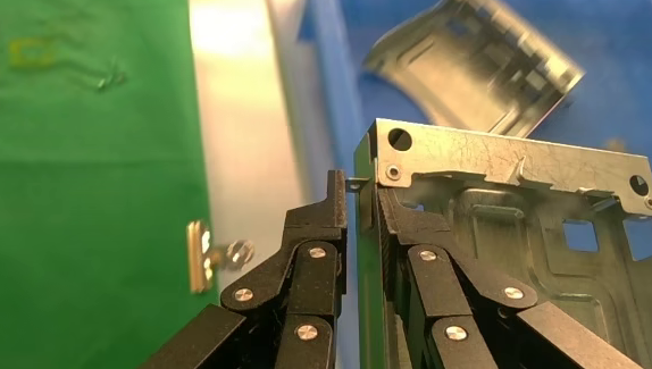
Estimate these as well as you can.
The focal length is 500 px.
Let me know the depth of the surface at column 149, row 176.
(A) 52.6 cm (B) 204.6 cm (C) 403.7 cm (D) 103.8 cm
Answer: (A) 52.6 cm
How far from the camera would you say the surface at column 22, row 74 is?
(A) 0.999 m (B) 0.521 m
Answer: (B) 0.521 m
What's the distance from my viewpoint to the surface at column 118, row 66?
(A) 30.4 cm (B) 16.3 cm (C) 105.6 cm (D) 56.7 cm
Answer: (D) 56.7 cm
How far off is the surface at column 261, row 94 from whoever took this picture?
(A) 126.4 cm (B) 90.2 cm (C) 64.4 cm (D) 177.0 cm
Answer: (C) 64.4 cm
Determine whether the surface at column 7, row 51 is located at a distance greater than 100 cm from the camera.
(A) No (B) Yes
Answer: (A) No
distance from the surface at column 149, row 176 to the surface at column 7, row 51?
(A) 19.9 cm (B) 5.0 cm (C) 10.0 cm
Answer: (A) 19.9 cm
